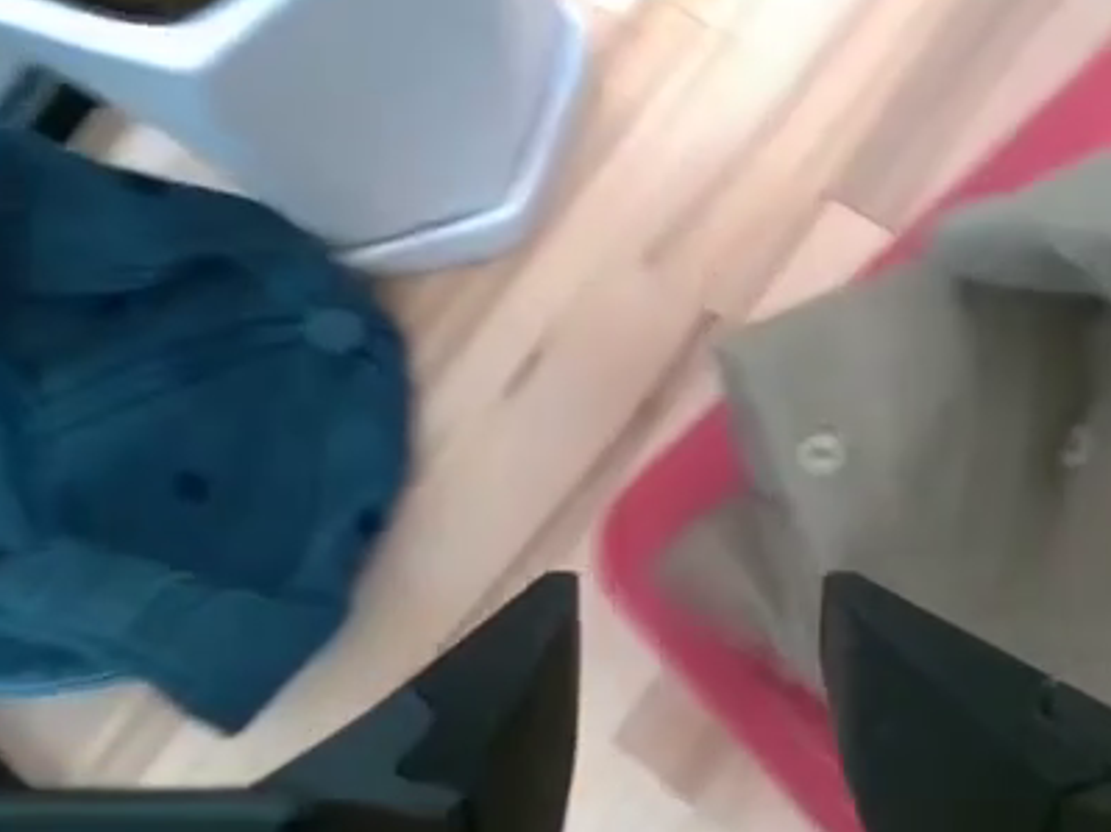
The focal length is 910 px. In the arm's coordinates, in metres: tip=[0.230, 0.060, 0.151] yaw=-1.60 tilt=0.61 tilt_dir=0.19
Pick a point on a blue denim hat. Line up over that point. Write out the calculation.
Blue denim hat: at (93, 360)
Spot straight below the gripper: (735, 652)
Error right in the image ≈ -0.198 m
Error up in the image ≈ 0.092 m
Image right, in the arm's axes = (cos(yaw), sin(yaw)) = (cos(-1.60), sin(-1.60)) = (-0.029, -1.000)
Image up, in the arm's axes = (-sin(yaw), cos(yaw)) = (1.000, -0.029)
Move = error right · image right + error up · image up = -0.198 · (-0.029, -1.000) + 0.092 · (1.000, -0.029) = (0.098, 0.195) m
Goal = tip + move = (0.230, 0.060) + (0.098, 0.195) = (0.328, 0.255) m
Distance to move = √(0.098² + 0.195²) = 0.218 m
Lined up before moving (within 0.02 m)? 0.218 ≥ 0.02, so no
